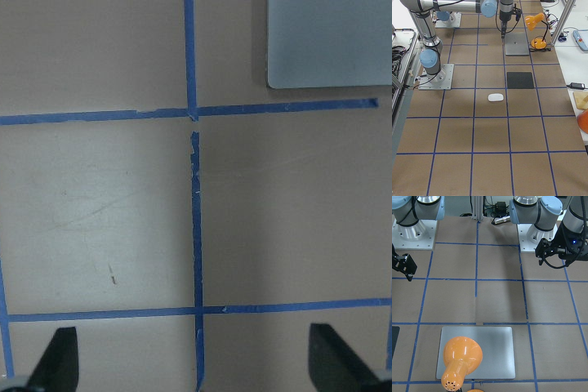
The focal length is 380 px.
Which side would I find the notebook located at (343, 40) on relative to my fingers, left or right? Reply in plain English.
It's right for the notebook located at (343, 40).
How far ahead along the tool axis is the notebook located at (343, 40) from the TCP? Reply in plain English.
271 mm more.
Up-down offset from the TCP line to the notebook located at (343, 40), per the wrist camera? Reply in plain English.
It's 197 mm up.
